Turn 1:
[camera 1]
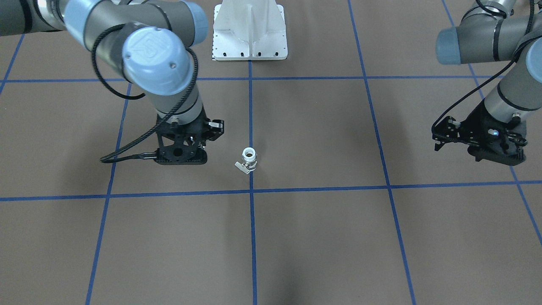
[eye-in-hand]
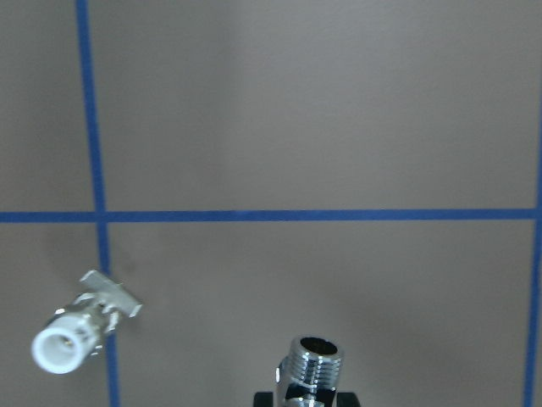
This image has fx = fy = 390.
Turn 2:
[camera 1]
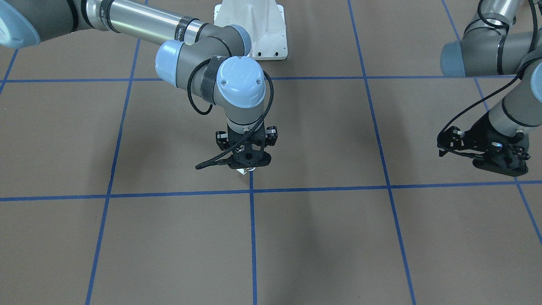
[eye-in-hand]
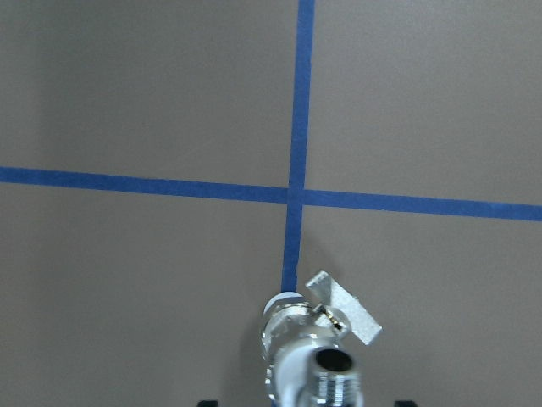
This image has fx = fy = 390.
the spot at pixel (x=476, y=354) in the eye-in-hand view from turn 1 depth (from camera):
0.368 meters
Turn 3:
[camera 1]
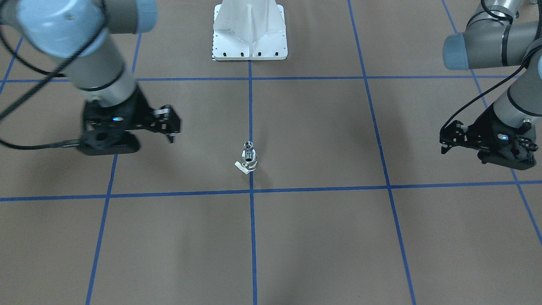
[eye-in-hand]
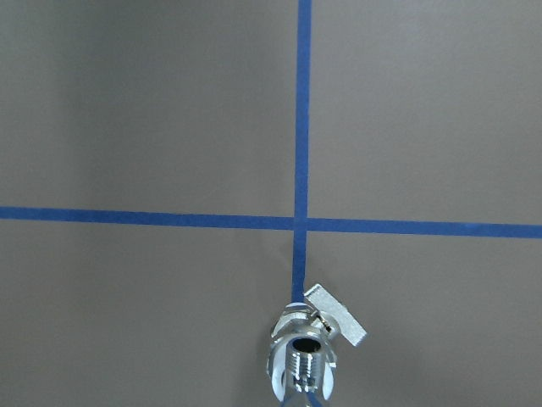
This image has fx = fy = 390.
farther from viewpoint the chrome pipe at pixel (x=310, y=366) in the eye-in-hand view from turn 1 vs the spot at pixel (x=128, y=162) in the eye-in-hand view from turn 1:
the spot at pixel (x=128, y=162) in the eye-in-hand view from turn 1
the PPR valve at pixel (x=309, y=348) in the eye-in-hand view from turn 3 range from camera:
0.229 meters
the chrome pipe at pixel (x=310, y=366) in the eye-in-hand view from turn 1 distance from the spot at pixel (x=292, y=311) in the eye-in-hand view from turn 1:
0.219 meters
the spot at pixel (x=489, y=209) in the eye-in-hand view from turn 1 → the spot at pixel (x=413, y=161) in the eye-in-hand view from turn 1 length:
0.082 meters
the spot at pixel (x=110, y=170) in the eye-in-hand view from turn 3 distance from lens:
0.307 meters
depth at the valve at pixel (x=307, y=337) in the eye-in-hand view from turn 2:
0.181 meters
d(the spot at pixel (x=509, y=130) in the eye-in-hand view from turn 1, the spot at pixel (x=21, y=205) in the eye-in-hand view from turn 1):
0.435 meters
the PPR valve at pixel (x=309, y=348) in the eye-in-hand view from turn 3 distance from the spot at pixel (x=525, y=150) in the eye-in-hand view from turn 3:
0.213 meters
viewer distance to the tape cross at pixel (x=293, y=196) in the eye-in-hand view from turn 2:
0.247 meters
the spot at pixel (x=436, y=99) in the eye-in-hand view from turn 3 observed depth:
0.288 meters
